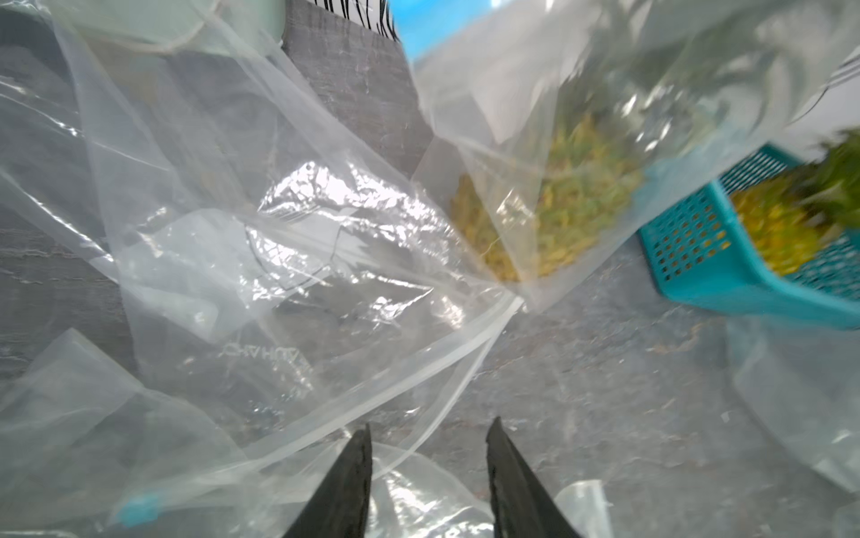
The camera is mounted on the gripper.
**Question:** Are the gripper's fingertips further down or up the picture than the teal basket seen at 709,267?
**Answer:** down

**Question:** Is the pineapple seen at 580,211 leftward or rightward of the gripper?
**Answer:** right

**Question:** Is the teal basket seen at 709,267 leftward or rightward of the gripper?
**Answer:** right

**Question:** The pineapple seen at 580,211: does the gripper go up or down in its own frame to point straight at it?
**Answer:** up

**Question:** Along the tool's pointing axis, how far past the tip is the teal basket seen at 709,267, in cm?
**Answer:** 21.3 centimeters

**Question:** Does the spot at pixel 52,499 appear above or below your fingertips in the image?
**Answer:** below

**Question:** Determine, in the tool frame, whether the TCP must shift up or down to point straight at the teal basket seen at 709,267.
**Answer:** down

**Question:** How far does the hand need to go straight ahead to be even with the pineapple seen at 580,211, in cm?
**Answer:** 12.0 centimeters

